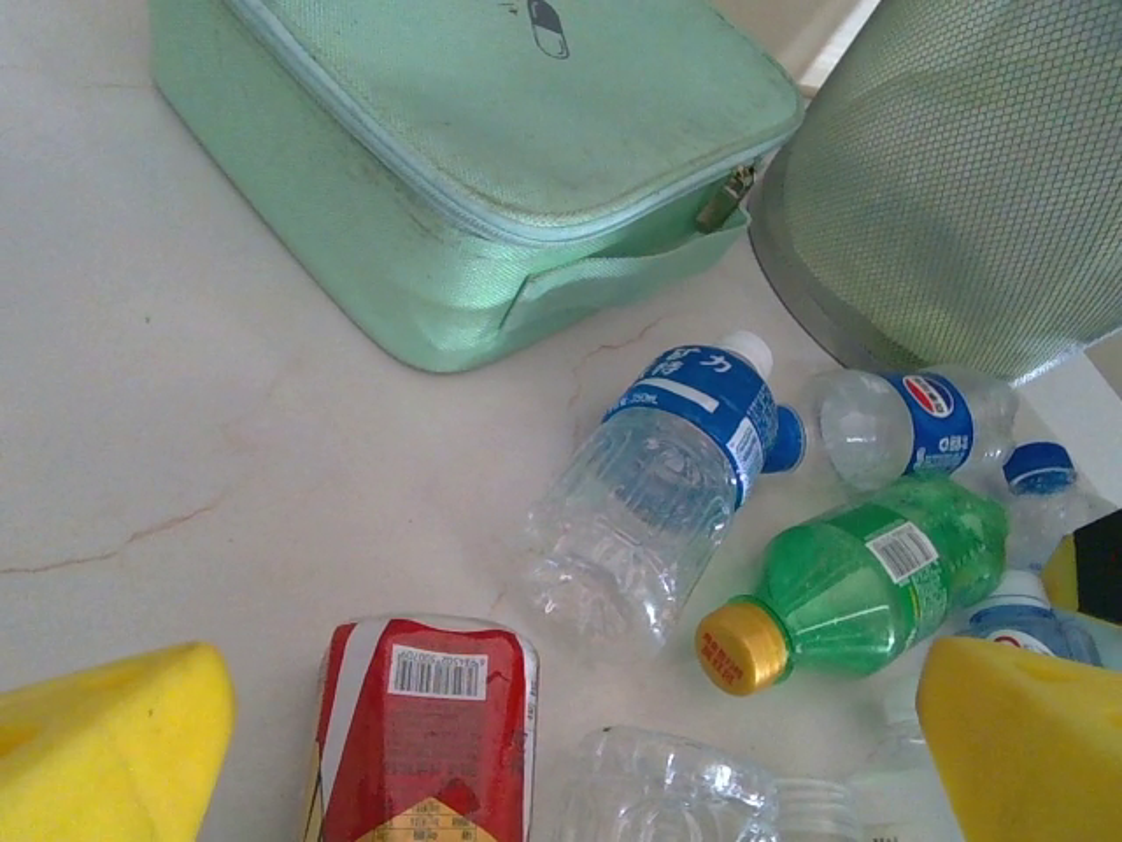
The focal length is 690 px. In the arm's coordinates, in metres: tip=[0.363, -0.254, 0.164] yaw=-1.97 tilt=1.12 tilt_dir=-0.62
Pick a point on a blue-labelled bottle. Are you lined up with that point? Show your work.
Blue-labelled bottle: at (624, 534)
Where the gripper would land if lowered straight down: (418, 773)
Error right in the picture ≈ 0.056 m
Error up in the picture ≈ 0.071 m
Picture right, in the arm's axes = (cos(yaw), sin(yaw)) = (cos(-1.97), sin(-1.97)) = (-0.389, -0.921)
Picture up, in the arm's axes = (-sin(yaw), cos(yaw)) = (0.921, -0.389)
Move = error right × picture right + error up × picture up = 0.056 × (-0.389, -0.921) + 0.071 × (0.921, -0.389) = (0.044, -0.079) m
Goal = tip + move = (0.363, -0.254) + (0.044, -0.079) = (0.407, -0.333) m
Length of the move = √(0.044² + (-0.079)²) = 0.090 m
Lined up (within 0.02 m)? 0.090 ≥ 0.02, so no
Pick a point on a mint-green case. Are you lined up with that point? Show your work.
Mint-green case: at (488, 171)
Where the gripper would land if lowered straight down: (418, 773)
Error right in the picture ≈ -0.007 m (as if seen from straight overhead; perspective puts the point's pixel right of the landing spot)
Error up in the picture ≈ 0.177 m
Picture right, in the arm's axes = (cos(yaw), sin(yaw)) = (cos(-1.97), sin(-1.97)) = (-0.389, -0.921)
Picture up, in the arm's axes = (-sin(yaw), cos(yaw)) = (0.921, -0.389)
Move = error right × picture right + error up × picture up = -0.007 × (-0.389, -0.921) + 0.177 × (0.921, -0.389) = (0.166, -0.062) m
Goal = tip + move = (0.363, -0.254) + (0.166, -0.062) = (0.529, -0.316) m
Length of the move = √(0.166² + (-0.062)²) = 0.177 m
Lined up (within 0.02 m)? 0.177 ≥ 0.02, so no
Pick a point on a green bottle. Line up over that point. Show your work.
Green bottle: at (866, 577)
Where the gripper would land if lowered straight down: (418, 773)
Error right in the picture ≈ 0.153 m
Error up in the picture ≈ 0.071 m
Picture right, in the arm's axes = (cos(yaw), sin(yaw)) = (cos(-1.97), sin(-1.97)) = (-0.389, -0.921)
Picture up, in the arm's axes = (-sin(yaw), cos(yaw)) = (0.921, -0.389)
Move = error right × picture right + error up × picture up = 0.153 × (-0.389, -0.921) + 0.071 × (0.921, -0.389) = (0.006, -0.169) m
Goal = tip + move = (0.363, -0.254) + (0.006, -0.169) = (0.369, -0.423) m
Length of the move = √(0.006² + (-0.169)²) = 0.169 m
Already lined up (within 0.02 m)? 0.169 ≥ 0.02, so no
